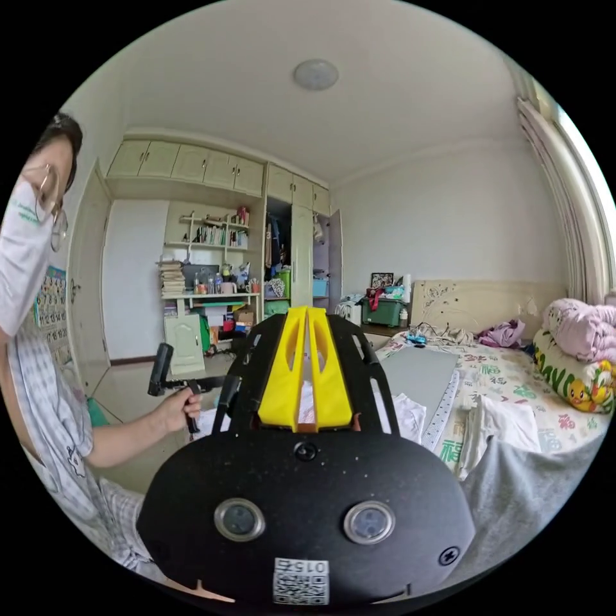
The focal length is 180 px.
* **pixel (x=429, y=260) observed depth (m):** 2.02
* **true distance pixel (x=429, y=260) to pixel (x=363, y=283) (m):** 1.09
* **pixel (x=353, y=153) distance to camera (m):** 2.08
